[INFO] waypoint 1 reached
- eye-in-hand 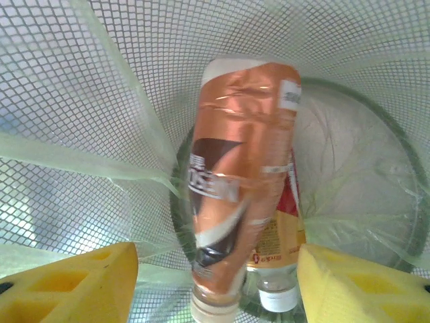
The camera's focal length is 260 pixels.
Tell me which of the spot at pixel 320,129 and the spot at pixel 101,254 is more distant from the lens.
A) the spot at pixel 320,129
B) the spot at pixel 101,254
A) the spot at pixel 320,129
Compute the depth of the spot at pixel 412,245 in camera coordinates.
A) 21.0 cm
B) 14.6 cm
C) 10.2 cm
A) 21.0 cm
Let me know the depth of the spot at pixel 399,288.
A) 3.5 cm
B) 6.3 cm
B) 6.3 cm
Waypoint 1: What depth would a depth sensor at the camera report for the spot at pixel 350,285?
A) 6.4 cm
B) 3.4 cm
A) 6.4 cm
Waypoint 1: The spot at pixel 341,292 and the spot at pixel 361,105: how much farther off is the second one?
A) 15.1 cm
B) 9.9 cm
A) 15.1 cm
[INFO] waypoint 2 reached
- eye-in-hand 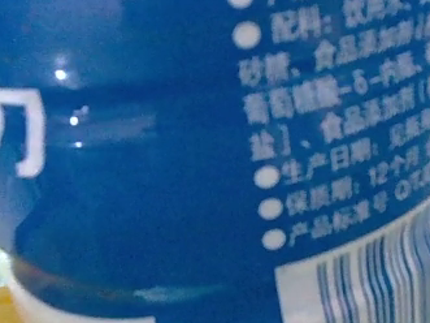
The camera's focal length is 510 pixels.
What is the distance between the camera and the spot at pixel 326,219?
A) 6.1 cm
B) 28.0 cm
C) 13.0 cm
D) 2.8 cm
A) 6.1 cm
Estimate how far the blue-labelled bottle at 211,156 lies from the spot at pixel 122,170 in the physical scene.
0.9 cm
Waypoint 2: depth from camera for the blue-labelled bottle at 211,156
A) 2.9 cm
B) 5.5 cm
B) 5.5 cm
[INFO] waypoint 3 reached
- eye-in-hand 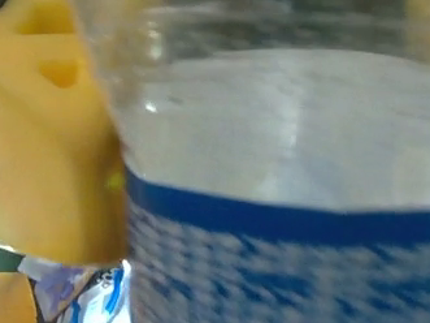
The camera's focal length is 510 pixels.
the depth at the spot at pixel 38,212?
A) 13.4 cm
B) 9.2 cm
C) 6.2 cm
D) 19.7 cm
C) 6.2 cm
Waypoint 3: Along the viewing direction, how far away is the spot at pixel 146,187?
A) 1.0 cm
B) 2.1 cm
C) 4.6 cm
C) 4.6 cm
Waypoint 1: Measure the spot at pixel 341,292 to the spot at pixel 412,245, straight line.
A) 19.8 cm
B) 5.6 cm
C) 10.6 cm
A) 19.8 cm
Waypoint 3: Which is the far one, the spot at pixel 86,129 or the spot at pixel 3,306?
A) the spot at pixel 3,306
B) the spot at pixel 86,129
A) the spot at pixel 3,306
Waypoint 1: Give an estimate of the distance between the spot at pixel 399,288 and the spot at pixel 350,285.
1.1 cm
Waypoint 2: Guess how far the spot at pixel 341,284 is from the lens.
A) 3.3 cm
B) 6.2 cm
B) 6.2 cm
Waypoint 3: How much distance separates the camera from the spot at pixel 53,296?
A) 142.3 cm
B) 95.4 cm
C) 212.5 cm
B) 95.4 cm
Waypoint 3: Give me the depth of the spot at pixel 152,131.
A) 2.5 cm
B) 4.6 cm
B) 4.6 cm
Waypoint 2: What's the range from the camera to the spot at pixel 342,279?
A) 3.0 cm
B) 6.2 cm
B) 6.2 cm
